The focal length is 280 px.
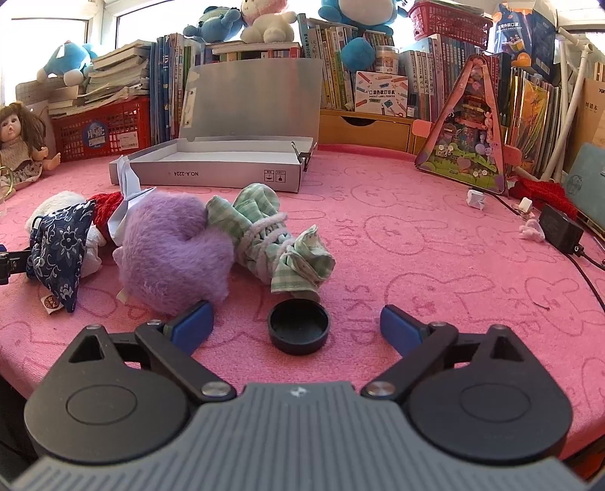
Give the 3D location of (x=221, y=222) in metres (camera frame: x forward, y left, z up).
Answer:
(0.165, 0.046, 0.011)

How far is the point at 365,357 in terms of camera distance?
13.7cm

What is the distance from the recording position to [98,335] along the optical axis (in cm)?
7.0

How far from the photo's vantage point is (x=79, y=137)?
0.59 m

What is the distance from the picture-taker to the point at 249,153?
525 mm

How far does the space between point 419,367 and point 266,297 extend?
0.411ft

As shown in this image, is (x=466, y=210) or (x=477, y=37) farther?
(x=477, y=37)

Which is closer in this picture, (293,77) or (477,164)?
(477,164)

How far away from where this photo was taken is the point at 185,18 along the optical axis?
642 mm

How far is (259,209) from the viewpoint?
18.4 centimetres

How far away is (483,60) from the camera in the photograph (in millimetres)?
329

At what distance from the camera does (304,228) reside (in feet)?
0.86

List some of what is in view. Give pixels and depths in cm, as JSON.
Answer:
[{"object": "round black plastic lid", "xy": [298, 326], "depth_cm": 14.9}]

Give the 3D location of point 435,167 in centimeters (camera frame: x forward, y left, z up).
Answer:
(47.4, -25.6, 13.6)

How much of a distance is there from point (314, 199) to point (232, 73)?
428 mm

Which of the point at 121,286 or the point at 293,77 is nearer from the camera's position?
the point at 121,286

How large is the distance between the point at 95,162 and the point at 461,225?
76.6cm

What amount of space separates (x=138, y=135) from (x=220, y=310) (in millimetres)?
621
